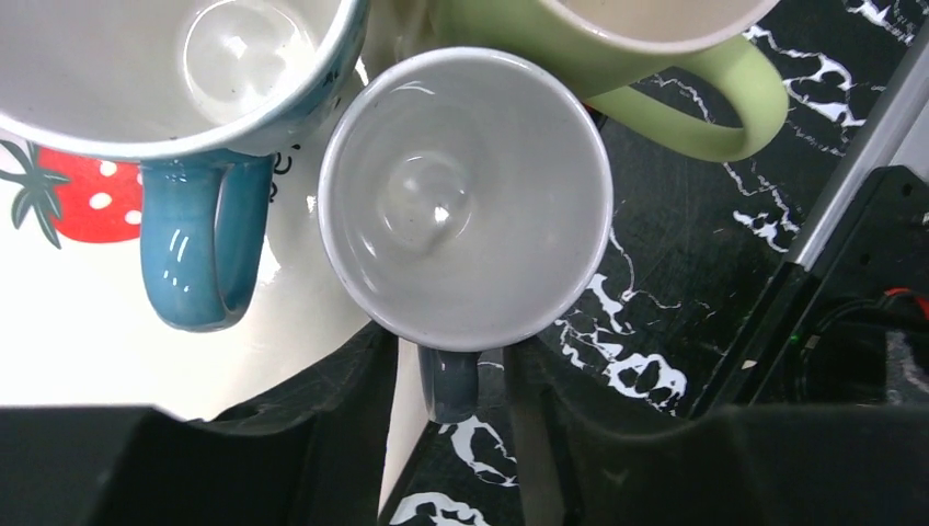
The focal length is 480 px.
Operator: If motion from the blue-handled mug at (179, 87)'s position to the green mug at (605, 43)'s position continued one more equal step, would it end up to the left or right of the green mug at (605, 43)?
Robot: Right
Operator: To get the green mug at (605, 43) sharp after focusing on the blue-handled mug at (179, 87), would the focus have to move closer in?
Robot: Yes
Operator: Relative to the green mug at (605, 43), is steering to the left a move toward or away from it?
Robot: Away from
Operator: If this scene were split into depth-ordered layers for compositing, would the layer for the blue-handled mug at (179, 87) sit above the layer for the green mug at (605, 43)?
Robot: No
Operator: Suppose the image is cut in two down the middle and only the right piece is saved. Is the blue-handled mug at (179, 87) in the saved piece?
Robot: No
